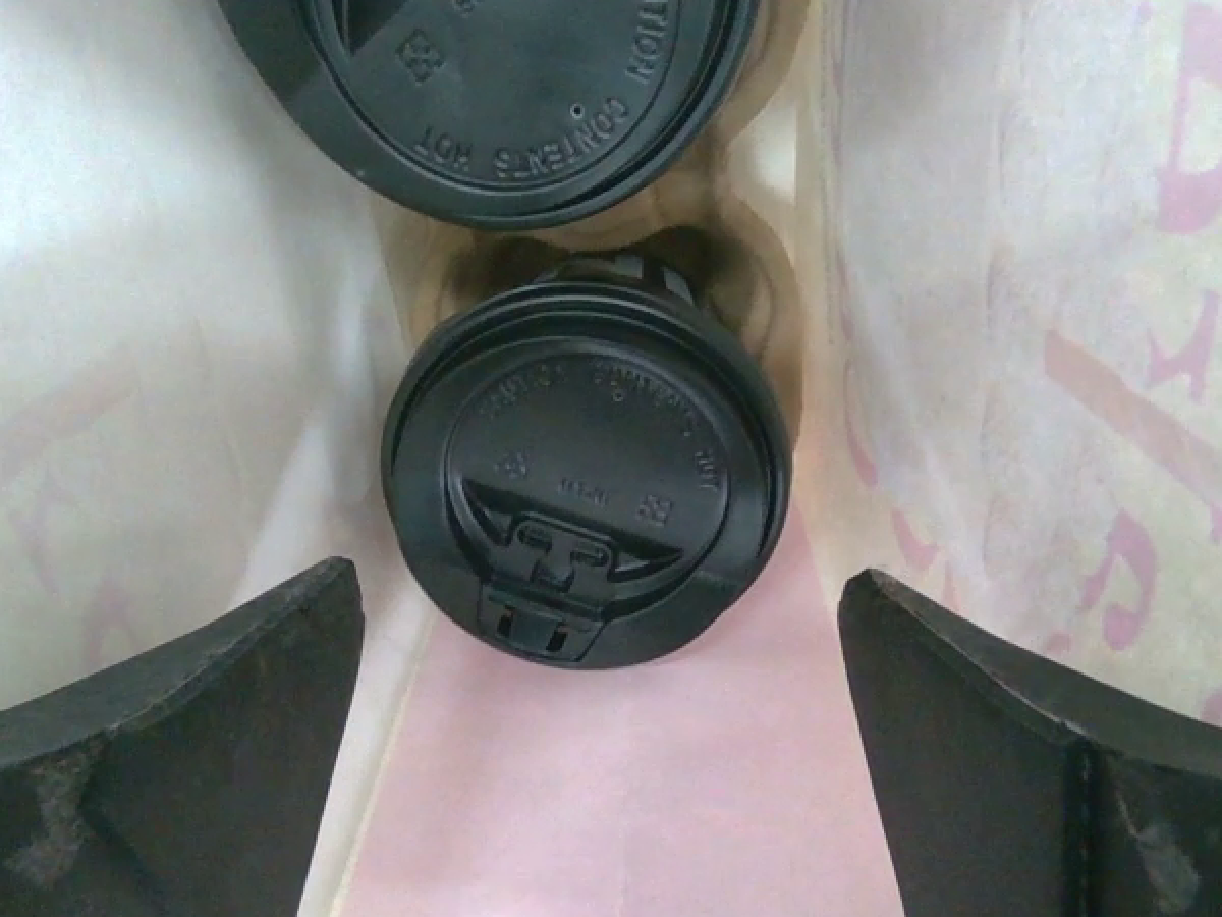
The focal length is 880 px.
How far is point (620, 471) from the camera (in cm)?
19.1
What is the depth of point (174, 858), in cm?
8.5
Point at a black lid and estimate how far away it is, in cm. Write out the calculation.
Position in the image: (587, 441)
Edge pixels: (511, 294), (665, 654)
Size in pixels = √((665 − 511)² + (654 − 294)²) = 392 px
Actual size ≈ 8.8 cm
Distance from the camera = focal length × actual size / size in pixels = 880 × 8.8 / 392 = 19.8 cm
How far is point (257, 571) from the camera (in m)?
0.17
